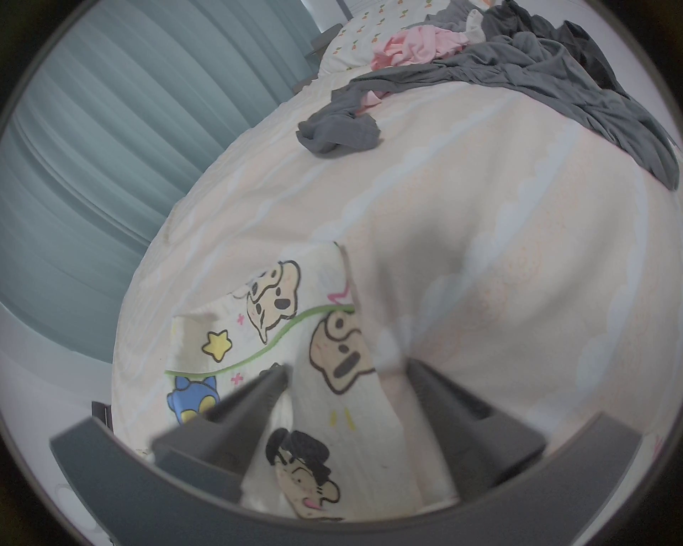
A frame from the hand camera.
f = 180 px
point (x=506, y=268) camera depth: 6.1 centimeters
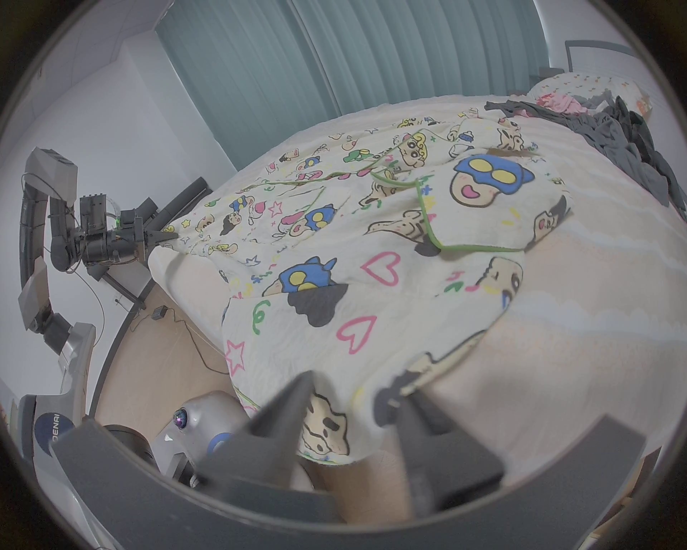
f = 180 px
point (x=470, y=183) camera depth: 9.3 centimeters
